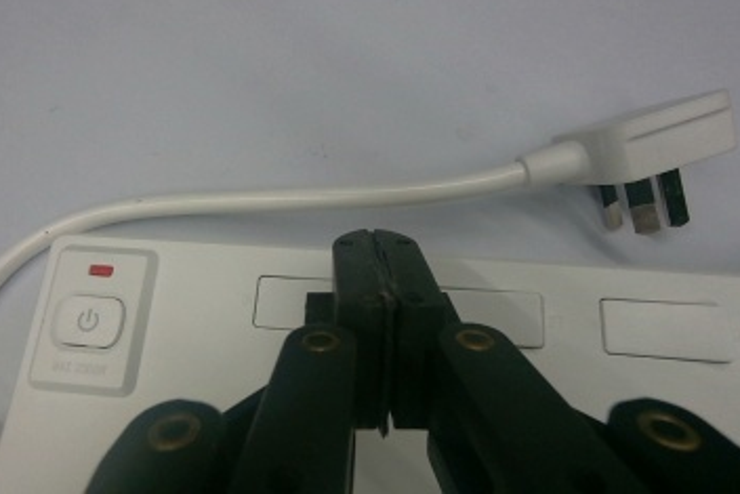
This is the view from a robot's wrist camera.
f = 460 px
<question>Quick one: depth of the power button in meters?</question>
<answer>0.122 m</answer>
<question>Depth of the plug from the viewer in meters?</question>
<answer>0.116 m</answer>
<question>Width across the power button, please. (Unit: meters)</question>
<answer>0.013 m</answer>
<question>how far away is the power strip at 167,316 from the camera in this shot
(Unit: meters)</question>
<answer>0.122 m</answer>
